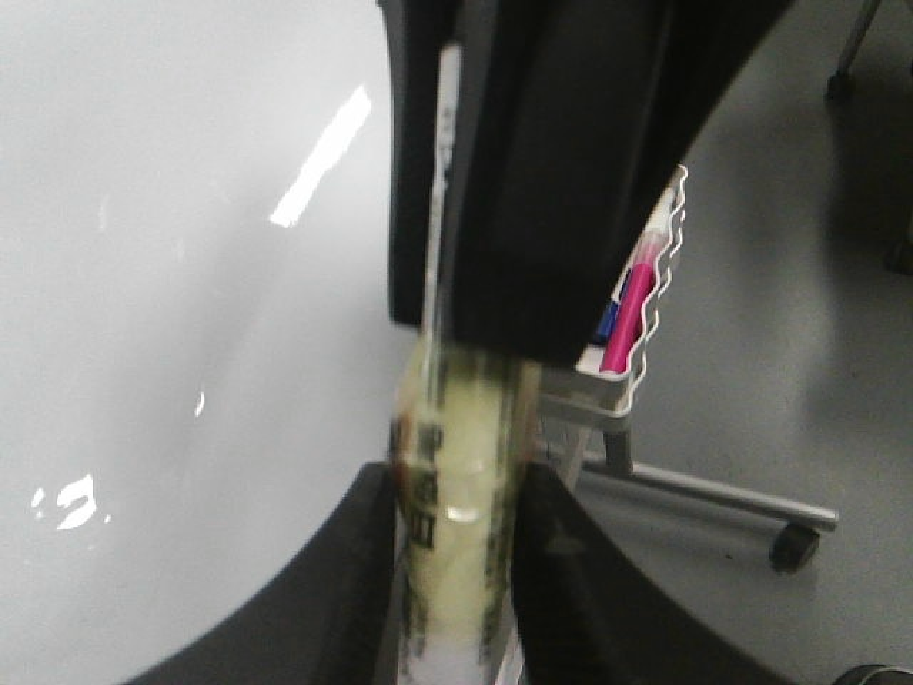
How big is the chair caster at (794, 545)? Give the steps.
Real size ~ 7.3 cm
Opposite edges: (781, 572), (804, 527)
Size in pixels = sqrt((804 - 781)**2 + (572 - 527)**2) = 51 px
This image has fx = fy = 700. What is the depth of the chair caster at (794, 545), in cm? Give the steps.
Depth = focal length * real size / size in pixels = 700 * 7.3 / 51 = 100.2 cm
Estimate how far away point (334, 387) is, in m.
0.240
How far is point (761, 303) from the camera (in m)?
1.254
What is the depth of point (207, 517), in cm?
21.4
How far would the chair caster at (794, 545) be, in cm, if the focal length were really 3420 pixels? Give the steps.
Depth = focal length * real size / size in pixels = 3420 * 7.3 / 51 = 489.5 cm
